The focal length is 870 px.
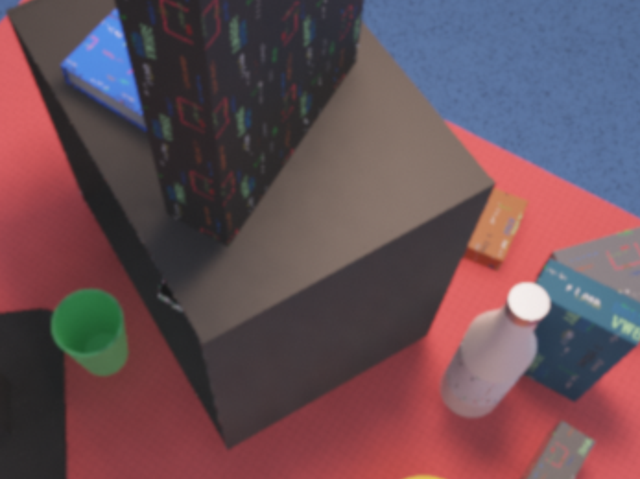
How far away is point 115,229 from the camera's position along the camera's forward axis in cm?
95.8

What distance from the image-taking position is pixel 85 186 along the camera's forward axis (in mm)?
954

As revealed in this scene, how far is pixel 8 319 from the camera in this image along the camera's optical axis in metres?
0.899

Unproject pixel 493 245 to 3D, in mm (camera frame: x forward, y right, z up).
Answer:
(943, 180, -8)

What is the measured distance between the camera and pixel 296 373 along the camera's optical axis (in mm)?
763

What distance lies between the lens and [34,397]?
0.862 metres

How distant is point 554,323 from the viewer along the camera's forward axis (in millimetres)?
790

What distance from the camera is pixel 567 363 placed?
2.753ft

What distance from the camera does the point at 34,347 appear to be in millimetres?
886

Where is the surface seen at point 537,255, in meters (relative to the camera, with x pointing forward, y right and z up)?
(0.972, 0.233, -0.018)

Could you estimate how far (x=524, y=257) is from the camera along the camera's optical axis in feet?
3.184
